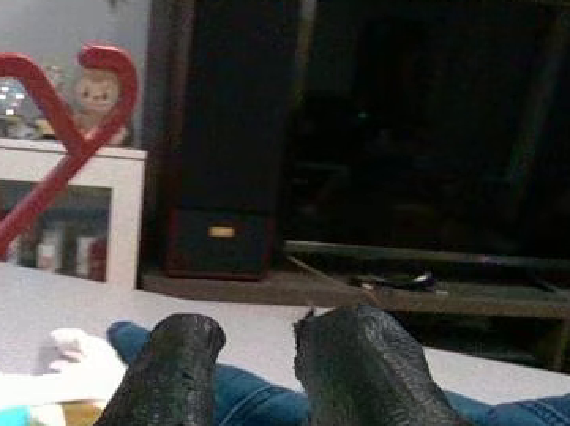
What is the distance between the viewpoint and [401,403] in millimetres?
70

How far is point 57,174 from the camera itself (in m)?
0.20

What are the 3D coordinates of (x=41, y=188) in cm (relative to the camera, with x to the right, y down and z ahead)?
(-7.8, -0.8, 19.9)

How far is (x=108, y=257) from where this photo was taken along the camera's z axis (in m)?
1.38

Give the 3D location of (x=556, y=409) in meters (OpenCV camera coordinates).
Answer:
(0.147, 0.108, 0.361)

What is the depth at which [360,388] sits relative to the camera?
0.247 feet

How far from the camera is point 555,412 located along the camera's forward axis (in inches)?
14.15

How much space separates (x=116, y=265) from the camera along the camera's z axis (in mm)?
1390

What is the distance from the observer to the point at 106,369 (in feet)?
1.40

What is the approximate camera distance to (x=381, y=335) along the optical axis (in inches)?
3.39

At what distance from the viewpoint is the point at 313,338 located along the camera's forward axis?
94mm

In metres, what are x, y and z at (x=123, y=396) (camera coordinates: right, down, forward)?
(-0.019, 0.021, 0.072)
